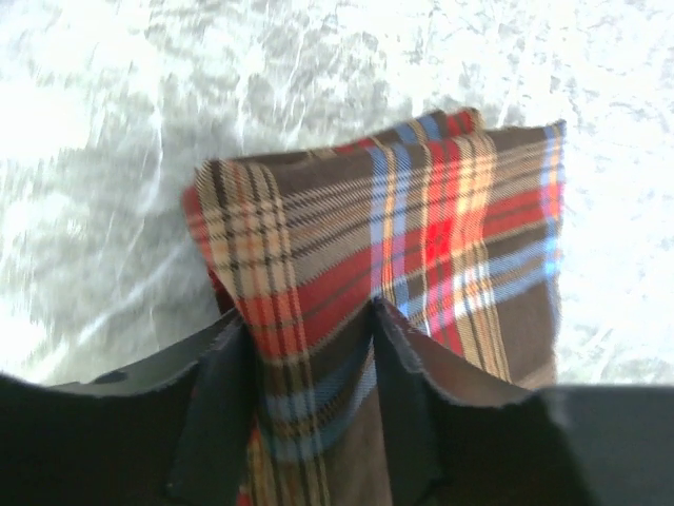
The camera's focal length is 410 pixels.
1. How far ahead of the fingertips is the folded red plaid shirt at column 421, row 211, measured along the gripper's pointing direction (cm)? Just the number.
4.0
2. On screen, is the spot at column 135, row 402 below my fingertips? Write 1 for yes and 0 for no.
1
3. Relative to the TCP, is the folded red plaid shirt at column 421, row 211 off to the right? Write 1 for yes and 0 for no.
1
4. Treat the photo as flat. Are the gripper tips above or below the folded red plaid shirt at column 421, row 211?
below
